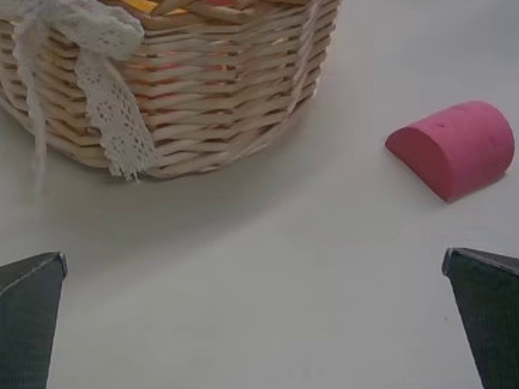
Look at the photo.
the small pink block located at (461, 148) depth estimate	11.1 in.
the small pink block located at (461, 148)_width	2.1 in.
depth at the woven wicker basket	9.2 in.
